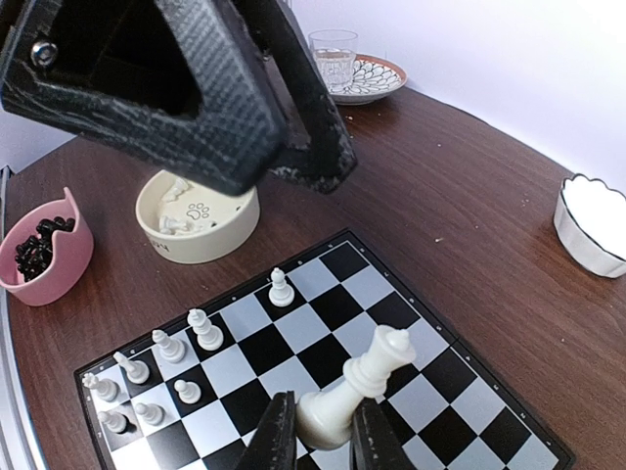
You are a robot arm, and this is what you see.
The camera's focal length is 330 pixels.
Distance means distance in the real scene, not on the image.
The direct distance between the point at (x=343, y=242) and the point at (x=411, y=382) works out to 136 millimeters.
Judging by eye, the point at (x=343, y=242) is 296 millimeters from the camera.
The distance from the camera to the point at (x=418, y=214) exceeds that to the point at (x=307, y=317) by 95 millimeters.
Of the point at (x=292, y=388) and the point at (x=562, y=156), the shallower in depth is the point at (x=292, y=388).
